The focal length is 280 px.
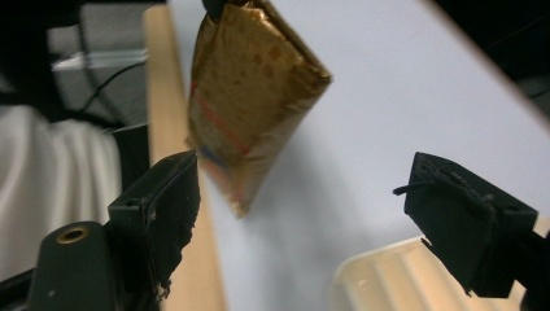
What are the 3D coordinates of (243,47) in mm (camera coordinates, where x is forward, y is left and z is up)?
(132, 14, 51)

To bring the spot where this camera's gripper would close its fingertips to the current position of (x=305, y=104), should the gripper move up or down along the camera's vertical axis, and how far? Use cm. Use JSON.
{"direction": "up", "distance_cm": 3.1}

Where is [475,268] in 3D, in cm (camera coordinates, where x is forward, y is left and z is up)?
(6.9, -5.0, -2.8)

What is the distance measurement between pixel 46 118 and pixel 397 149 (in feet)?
1.472

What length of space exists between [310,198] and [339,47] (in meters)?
0.274

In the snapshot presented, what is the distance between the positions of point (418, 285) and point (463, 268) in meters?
0.167

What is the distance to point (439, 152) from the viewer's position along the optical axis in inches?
14.17

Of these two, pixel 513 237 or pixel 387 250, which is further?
pixel 387 250

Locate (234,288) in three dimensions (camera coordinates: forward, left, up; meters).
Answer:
(0.256, 0.036, -0.121)

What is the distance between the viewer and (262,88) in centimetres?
13.5

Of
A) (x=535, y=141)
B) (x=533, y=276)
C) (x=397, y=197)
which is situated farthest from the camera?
(x=535, y=141)

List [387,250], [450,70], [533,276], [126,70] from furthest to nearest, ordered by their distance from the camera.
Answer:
[126,70] → [450,70] → [387,250] → [533,276]

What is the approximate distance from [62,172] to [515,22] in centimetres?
176.4

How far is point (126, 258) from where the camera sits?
0.215 ft

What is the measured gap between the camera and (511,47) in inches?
52.75

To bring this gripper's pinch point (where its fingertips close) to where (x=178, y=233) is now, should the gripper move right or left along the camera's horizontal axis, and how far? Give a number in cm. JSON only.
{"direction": "left", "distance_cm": 3.6}

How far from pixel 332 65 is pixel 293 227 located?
26.3 cm

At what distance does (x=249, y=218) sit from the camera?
0.292m

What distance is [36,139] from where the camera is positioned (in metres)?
0.310

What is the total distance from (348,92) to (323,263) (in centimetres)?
24.1

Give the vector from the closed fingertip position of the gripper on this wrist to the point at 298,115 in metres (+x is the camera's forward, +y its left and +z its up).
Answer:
(0.020, -0.003, 0.027)

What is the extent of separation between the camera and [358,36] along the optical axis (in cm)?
47.4

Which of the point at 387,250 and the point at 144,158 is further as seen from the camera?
the point at 144,158

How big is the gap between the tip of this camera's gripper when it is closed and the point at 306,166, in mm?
221

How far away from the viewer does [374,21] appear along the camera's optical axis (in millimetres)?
502

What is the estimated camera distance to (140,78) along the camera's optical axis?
3.846 feet
